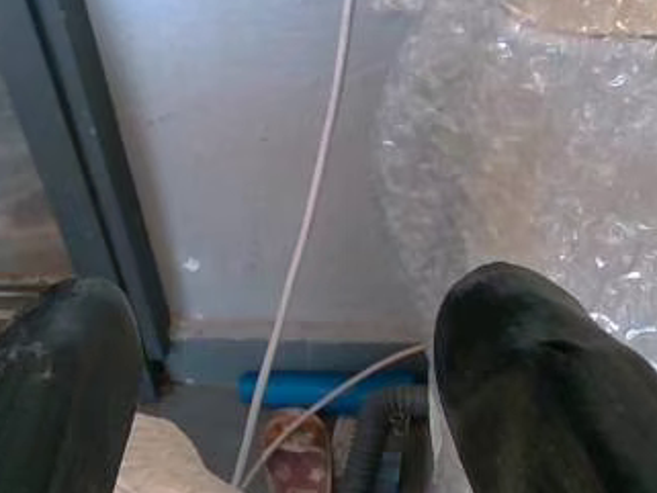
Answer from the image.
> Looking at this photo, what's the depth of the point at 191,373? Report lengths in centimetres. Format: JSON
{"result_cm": 107.9}
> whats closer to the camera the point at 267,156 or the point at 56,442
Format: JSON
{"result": "point at 56,442"}
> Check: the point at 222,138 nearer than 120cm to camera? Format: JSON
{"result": true}
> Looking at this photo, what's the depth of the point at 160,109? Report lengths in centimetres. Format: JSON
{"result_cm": 87.1}
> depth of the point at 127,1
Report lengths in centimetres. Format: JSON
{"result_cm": 79.8}
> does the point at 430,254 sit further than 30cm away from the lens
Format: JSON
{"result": false}
